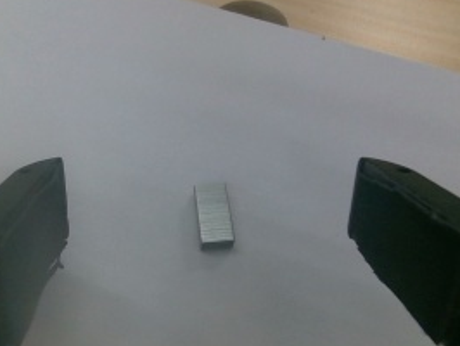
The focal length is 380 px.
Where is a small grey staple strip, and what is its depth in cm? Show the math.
Position in the image: (210, 192)
Edges: (210, 183), (218, 247)
Size in the image = √((218 - 210)² + (247 - 183)²) = 64 px
Real size ≈ 2.5 cm
Depth = focal length × real size / size in the image = 380 × 2.5 / 64 = 14.8 cm
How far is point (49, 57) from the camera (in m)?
0.199
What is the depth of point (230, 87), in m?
0.185
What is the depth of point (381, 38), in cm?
23.0
